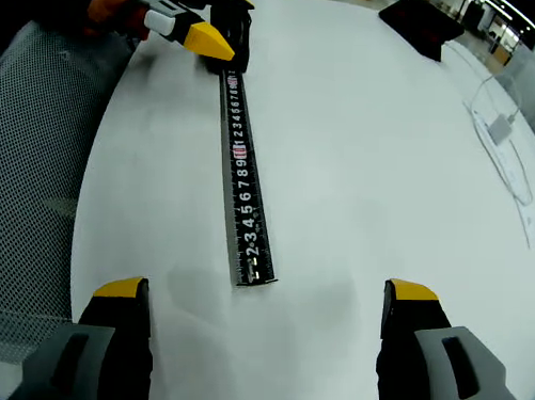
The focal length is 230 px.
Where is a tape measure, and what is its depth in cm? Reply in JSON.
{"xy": [244, 200], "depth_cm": 15.7}
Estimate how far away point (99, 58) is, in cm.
23.5
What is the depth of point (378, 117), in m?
0.230
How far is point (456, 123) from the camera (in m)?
0.253
